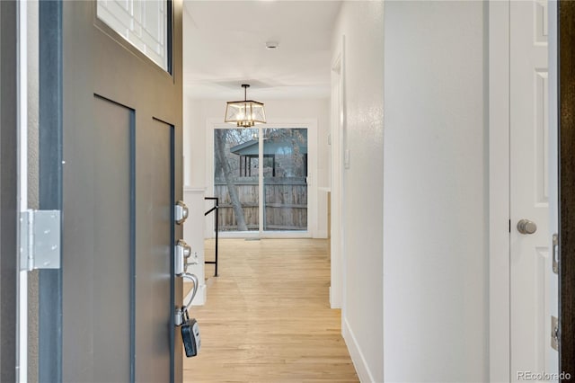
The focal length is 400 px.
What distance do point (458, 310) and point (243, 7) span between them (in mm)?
2763

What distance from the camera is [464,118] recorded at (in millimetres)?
1715

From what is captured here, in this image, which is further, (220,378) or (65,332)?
(220,378)

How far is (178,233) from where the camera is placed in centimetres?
126

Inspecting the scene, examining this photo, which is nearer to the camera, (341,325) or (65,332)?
(65,332)

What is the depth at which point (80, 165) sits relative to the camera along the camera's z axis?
2.23 feet

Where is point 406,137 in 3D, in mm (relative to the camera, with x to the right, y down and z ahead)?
(509, -232, 1702)

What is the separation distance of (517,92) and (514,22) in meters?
0.29

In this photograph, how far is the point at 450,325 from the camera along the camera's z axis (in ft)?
5.64

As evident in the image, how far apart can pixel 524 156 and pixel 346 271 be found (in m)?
1.47

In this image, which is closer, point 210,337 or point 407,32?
point 407,32

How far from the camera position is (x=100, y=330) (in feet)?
2.49

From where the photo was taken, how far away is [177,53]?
1.22m

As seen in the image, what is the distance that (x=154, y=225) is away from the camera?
1.06m

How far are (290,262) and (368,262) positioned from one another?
134 inches

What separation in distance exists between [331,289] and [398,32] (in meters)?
2.44

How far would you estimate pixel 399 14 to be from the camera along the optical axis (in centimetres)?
167

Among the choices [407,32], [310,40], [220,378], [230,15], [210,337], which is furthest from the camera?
[310,40]

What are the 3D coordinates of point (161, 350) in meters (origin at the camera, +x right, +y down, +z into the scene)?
(-0.35, 0.44, 1.11)

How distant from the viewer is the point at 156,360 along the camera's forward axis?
1.08 metres

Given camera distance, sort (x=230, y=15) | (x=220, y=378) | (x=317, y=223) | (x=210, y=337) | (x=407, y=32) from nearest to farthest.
1. (x=407, y=32)
2. (x=220, y=378)
3. (x=210, y=337)
4. (x=230, y=15)
5. (x=317, y=223)

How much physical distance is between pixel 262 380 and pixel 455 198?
1448 millimetres

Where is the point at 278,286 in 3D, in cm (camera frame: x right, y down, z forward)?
(-10, 100, 419)
